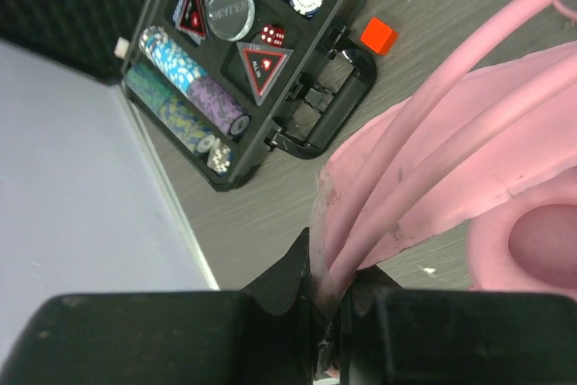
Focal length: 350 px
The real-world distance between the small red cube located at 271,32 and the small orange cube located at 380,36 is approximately 0.11 meters.
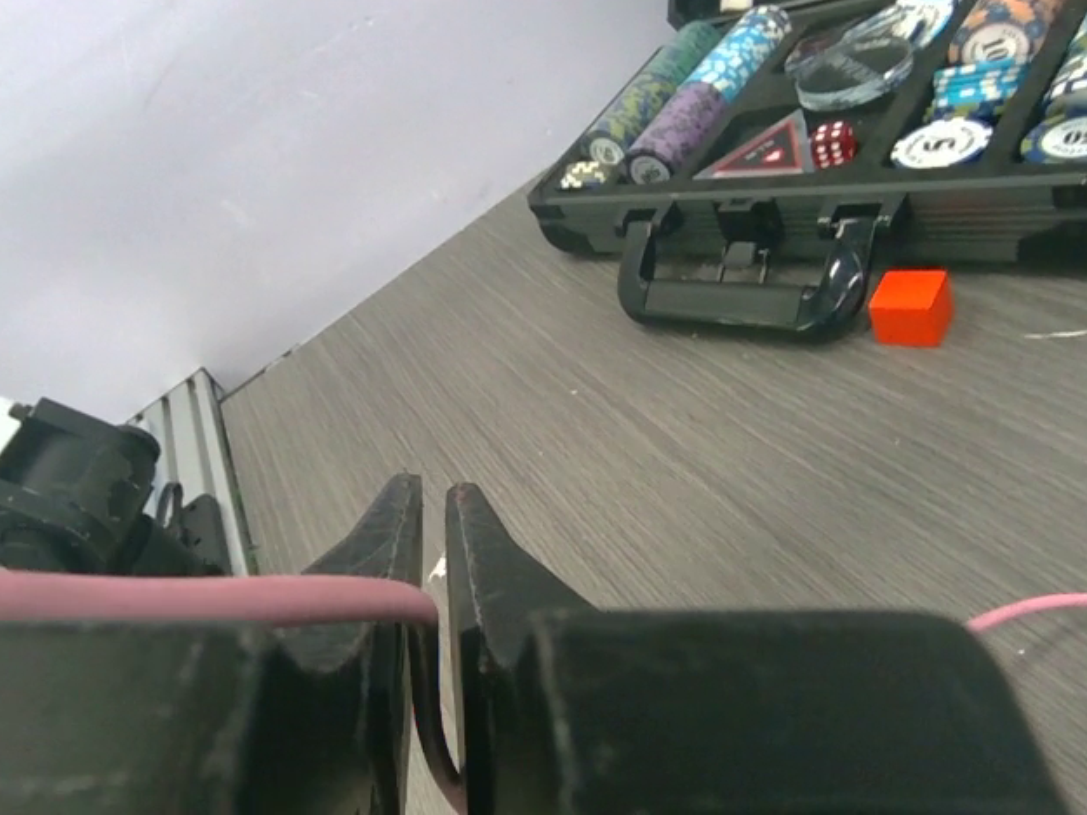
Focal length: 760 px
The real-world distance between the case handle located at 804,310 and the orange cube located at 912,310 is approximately 0.05 meters.
